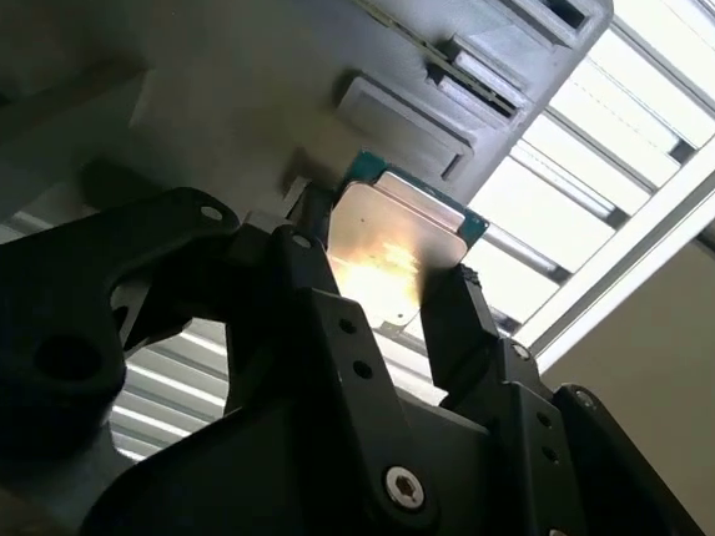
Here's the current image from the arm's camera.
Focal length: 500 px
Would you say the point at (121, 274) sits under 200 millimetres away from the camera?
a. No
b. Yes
b.
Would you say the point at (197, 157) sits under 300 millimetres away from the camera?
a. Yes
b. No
a.
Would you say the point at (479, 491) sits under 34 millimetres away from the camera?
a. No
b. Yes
a.
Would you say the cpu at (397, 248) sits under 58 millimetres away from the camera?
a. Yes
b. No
b.
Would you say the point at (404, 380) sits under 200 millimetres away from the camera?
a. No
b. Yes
a.
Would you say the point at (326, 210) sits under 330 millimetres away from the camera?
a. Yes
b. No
a.
